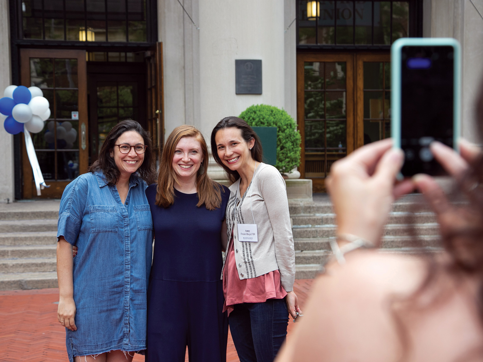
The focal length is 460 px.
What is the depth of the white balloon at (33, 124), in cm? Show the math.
Edge pixels: (41, 118), (29, 131)
Actual span: about 28.3 cm
Span in pixels = sqrt((41 - 29)^2 + (131 - 118)^2) = 18 px
Distance = focal length * actual span / span in pixels = 460 * 28.3 / 18 = 723.2 cm
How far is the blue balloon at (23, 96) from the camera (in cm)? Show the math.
Edge pixels: (21, 85), (21, 103)
Actual span: about 28.1 cm
Span in pixels = 103 - 85 = 18 px
Distance = focal length * actual span / span in pixels = 460 * 28.1 / 18 = 718.1 cm
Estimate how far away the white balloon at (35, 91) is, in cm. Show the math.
Edge pixels: (27, 88), (42, 96)
Actual span: about 27.8 cm
Span in pixels = sqrt((42 - 27)^2 + (96 - 88)^2) = 17 px
Distance = focal length * actual span / span in pixels = 460 * 27.8 / 17 = 752.2 cm
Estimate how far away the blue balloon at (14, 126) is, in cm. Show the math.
Edge pixels: (3, 125), (23, 125)
Actual span: about 31.6 cm
Span in pixels = 23 - 3 = 20 px
Distance = focal length * actual span / span in pixels = 460 * 31.6 / 20 = 726.8 cm
